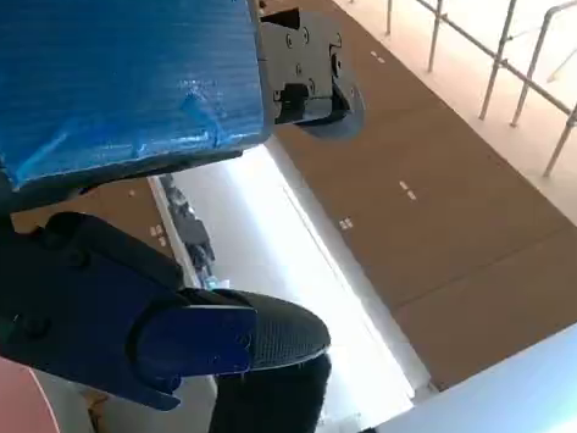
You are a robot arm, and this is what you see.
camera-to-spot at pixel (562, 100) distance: 264 cm
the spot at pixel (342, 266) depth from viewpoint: 202 cm
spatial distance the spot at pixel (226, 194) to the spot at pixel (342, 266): 74 cm
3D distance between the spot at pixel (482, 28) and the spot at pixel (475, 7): 14 cm
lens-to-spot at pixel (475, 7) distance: 298 cm
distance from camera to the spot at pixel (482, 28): 297 cm
